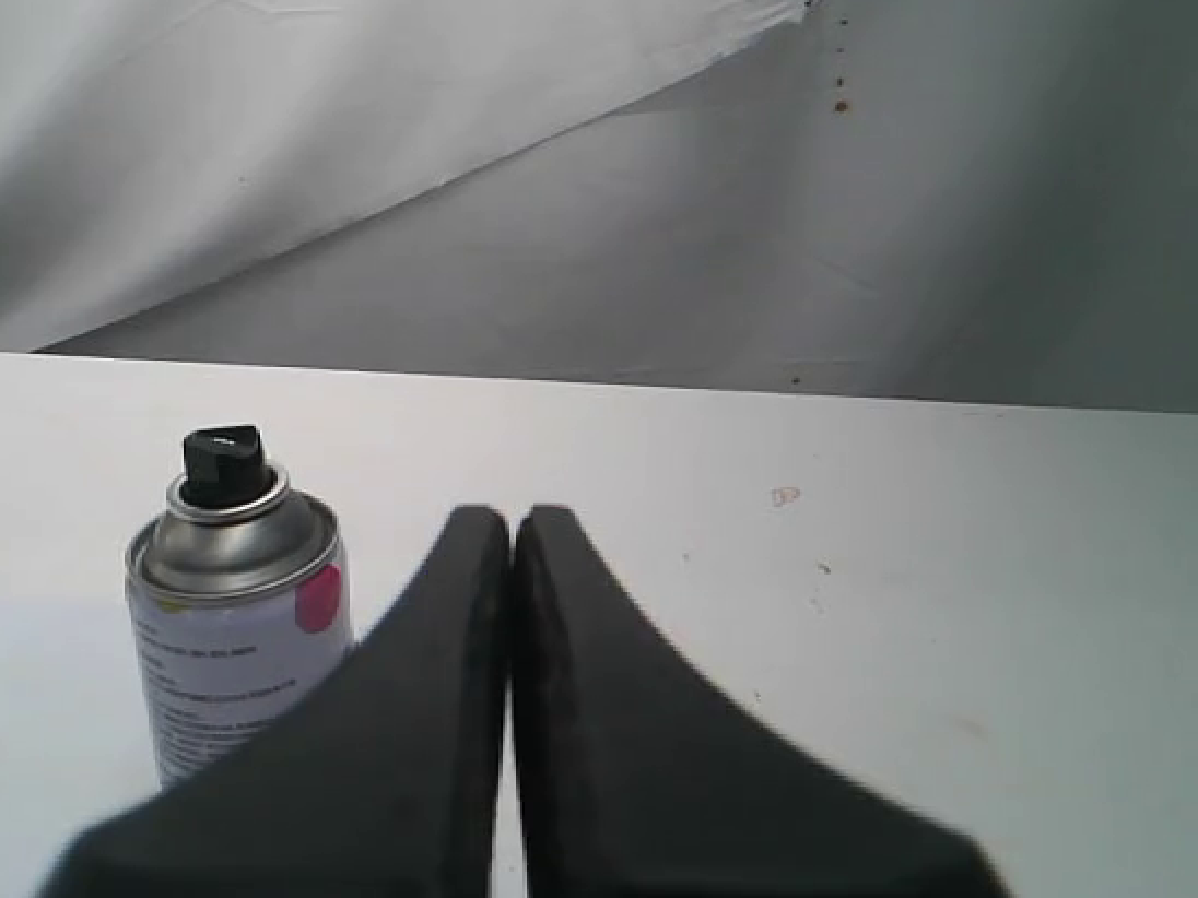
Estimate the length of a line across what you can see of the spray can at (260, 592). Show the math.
Actual span ~ 5.8 cm
Edge pixels: (131, 615), (347, 577)
Apparent span = sqrt((347 - 131)**2 + (615 - 577)**2) = 219 px
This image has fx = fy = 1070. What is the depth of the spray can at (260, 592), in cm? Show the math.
Distance = focal length * actual span / apparent span = 1070 * 5.8 / 219 = 28.3 cm
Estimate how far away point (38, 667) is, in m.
0.46
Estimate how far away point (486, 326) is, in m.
1.05
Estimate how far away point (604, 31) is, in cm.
91.6
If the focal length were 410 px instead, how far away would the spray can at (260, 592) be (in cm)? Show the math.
Distance = focal length * actual span / apparent span = 410 * 5.8 / 219 = 10.9 cm
